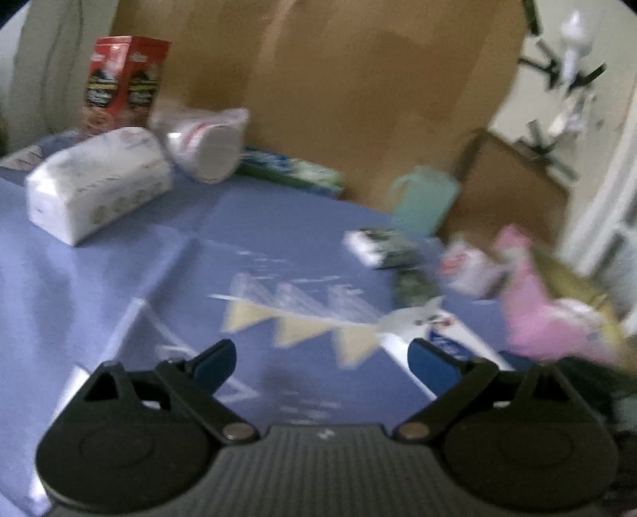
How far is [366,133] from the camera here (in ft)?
1.560

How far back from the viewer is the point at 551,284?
0.481m

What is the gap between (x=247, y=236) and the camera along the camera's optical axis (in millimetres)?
285

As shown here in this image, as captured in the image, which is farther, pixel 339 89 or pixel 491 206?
pixel 491 206

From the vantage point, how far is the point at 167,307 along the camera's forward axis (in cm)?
17.8

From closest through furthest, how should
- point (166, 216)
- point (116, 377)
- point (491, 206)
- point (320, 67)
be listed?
point (116, 377) < point (166, 216) < point (320, 67) < point (491, 206)

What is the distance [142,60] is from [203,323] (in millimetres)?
351

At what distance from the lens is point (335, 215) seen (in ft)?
1.331

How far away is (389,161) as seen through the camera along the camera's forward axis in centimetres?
50.5

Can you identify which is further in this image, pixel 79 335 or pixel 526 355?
pixel 526 355

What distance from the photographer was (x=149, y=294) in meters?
0.179

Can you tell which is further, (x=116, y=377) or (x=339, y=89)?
(x=339, y=89)

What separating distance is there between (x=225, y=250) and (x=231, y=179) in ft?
0.597

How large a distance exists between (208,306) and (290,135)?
0.383 meters

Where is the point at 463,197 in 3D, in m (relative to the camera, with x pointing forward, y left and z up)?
(0.510, -0.263, 0.144)

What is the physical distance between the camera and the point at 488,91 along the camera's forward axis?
0.413m

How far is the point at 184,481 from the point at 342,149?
0.522 meters

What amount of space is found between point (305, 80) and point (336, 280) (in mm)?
361

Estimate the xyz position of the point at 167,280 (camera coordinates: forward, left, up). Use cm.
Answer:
(19.6, 11.8, -0.6)

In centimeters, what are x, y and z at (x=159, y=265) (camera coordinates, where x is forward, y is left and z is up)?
(20.6, 13.0, 0.6)

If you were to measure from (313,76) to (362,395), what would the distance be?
472 mm

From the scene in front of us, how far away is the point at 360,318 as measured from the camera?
0.791 ft

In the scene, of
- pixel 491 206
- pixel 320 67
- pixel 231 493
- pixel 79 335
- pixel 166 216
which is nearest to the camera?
pixel 231 493
